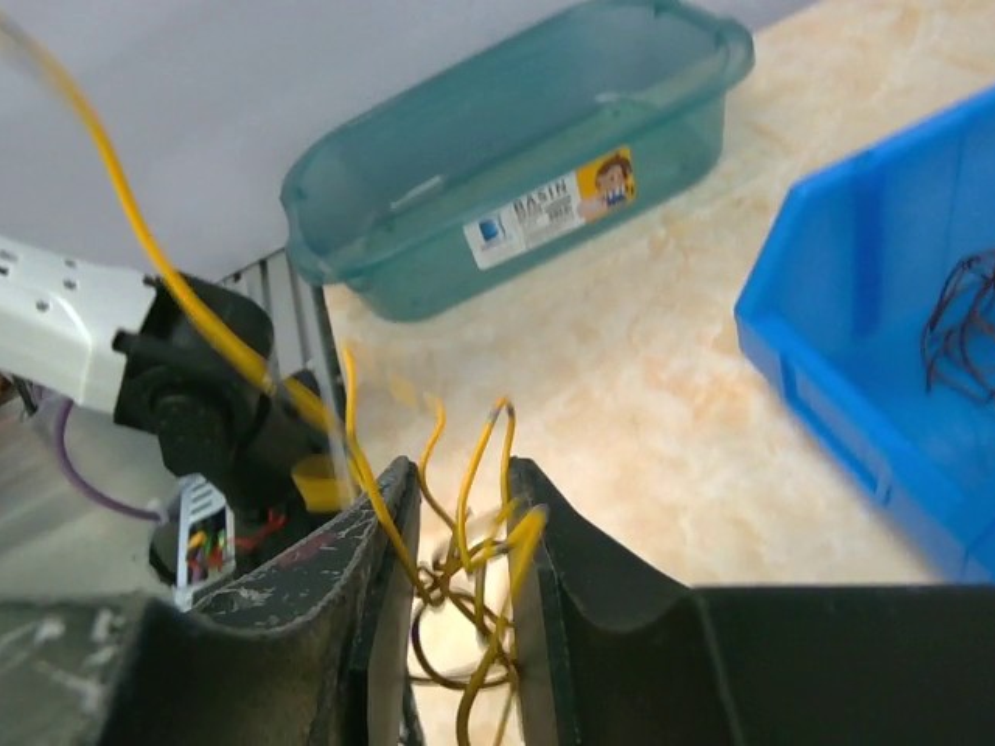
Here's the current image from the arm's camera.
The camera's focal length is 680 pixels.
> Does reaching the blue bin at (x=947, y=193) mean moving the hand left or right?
right
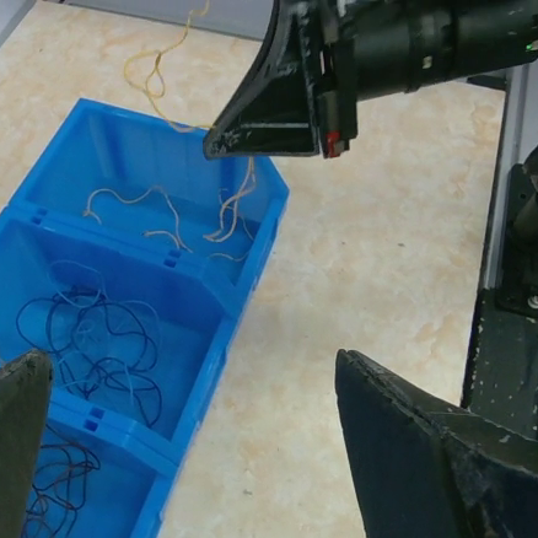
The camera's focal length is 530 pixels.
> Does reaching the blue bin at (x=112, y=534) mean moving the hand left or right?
left
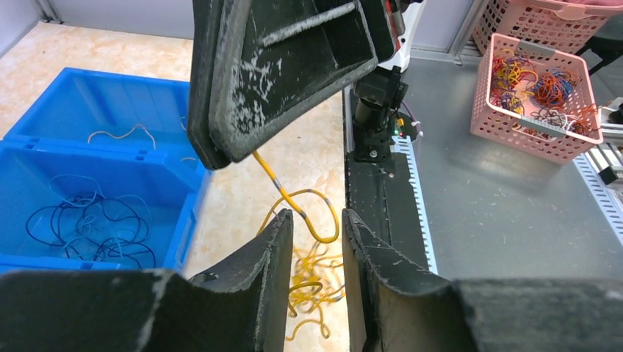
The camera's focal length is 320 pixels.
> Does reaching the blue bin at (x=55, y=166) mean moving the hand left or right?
left
